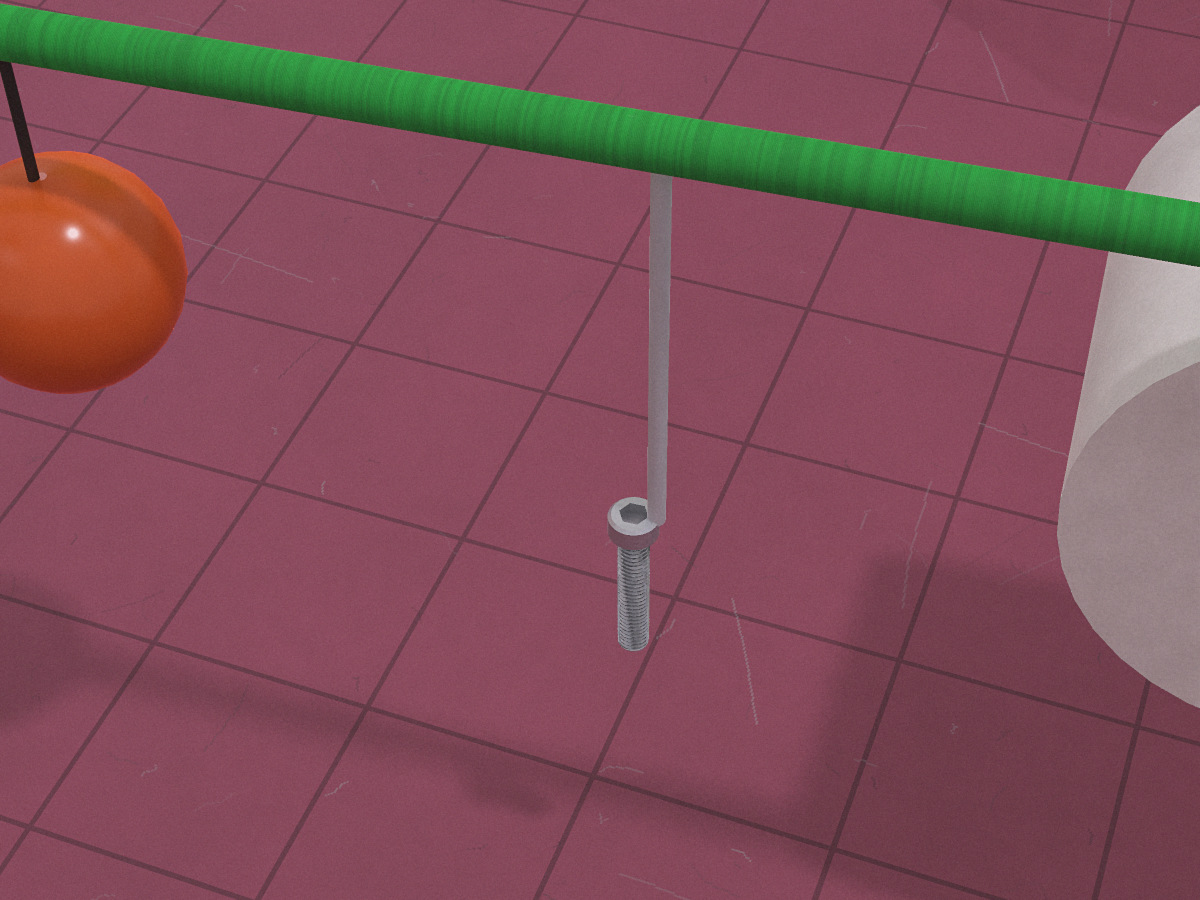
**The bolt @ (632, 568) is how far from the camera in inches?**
14.9

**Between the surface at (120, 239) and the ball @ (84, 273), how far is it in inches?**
0.3

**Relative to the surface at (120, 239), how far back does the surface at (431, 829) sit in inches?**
3.7

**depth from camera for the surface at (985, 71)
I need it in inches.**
25.3

